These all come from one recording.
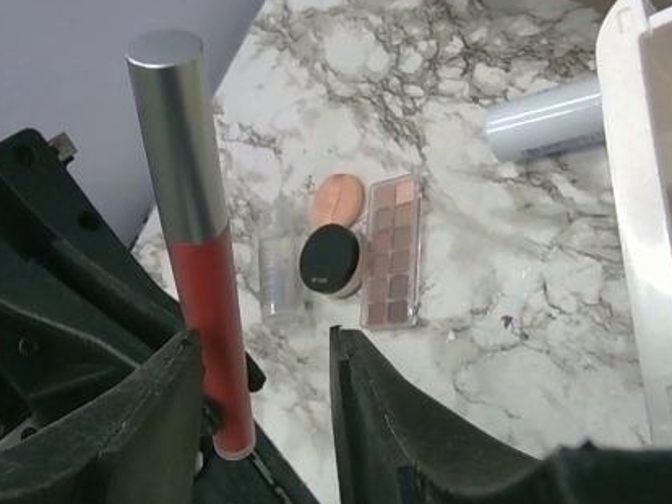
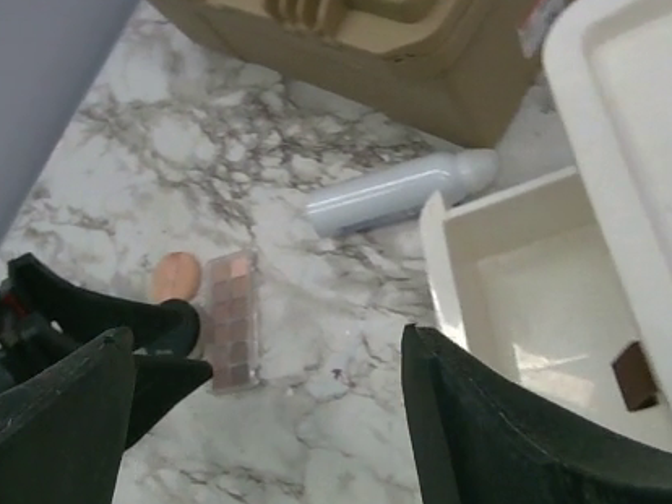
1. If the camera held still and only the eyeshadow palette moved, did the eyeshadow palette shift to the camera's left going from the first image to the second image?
yes
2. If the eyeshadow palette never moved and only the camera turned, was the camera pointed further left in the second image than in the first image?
no
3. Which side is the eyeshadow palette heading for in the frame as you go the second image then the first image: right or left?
right
